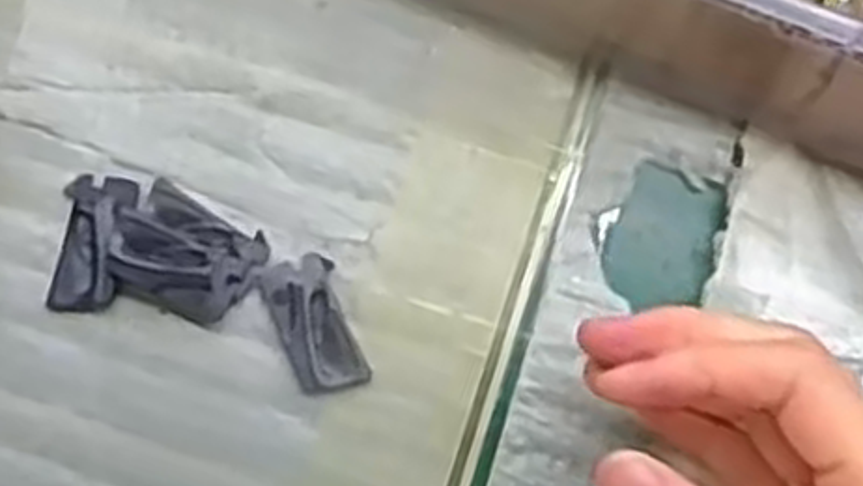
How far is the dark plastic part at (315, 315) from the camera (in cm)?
33.9
